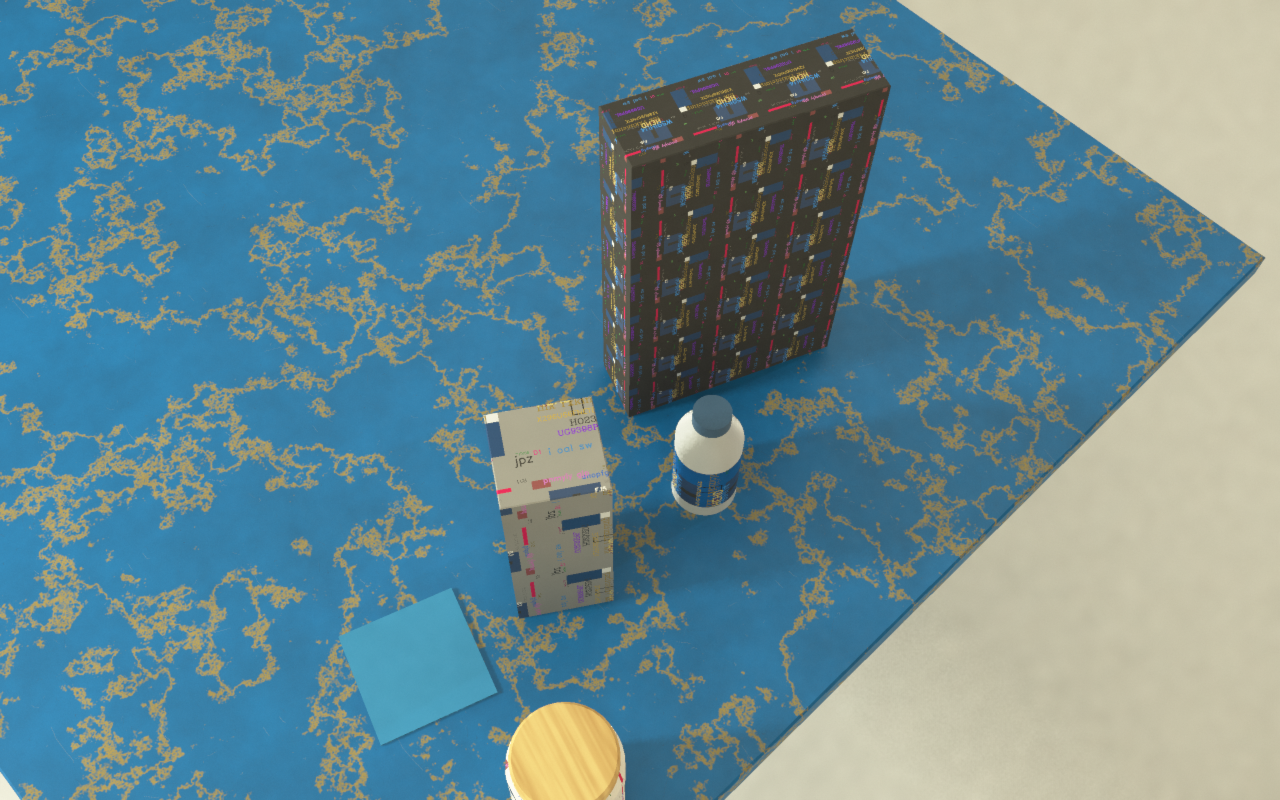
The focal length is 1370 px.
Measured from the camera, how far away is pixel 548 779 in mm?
878

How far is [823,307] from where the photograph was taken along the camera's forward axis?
1.13 m

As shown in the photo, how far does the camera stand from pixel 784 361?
118.2 centimetres

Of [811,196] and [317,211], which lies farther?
[317,211]

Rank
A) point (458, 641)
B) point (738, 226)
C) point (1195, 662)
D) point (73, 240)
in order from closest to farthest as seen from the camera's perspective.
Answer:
point (738, 226) → point (458, 641) → point (73, 240) → point (1195, 662)

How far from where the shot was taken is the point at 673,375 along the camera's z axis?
1123 mm

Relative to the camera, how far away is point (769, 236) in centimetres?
100.5

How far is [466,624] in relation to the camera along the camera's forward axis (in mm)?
1058

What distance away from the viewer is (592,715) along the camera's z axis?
89.9cm

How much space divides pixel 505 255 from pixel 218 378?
0.894ft

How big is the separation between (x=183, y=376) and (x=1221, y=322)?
1.52 metres

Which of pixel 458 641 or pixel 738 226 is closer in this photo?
pixel 738 226

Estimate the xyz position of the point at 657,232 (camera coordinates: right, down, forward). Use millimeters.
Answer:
(12, -116, 943)

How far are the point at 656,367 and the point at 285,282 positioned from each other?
359mm

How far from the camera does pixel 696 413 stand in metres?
1.01

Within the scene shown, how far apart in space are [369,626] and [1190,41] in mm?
1863

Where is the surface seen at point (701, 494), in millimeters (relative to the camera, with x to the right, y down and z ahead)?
(48, 74, 1077)
